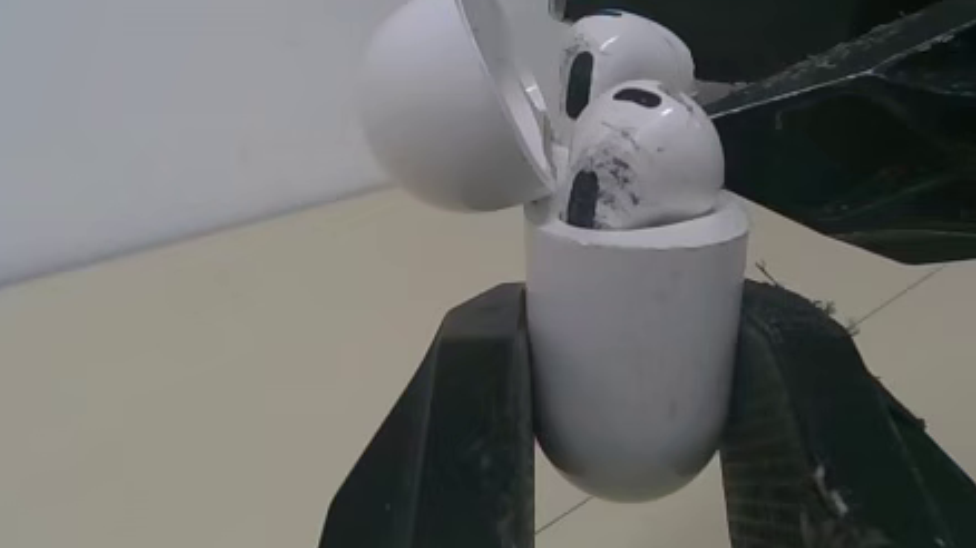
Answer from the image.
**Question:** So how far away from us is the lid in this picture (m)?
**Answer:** 0.075

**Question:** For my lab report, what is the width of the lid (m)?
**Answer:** 0.016

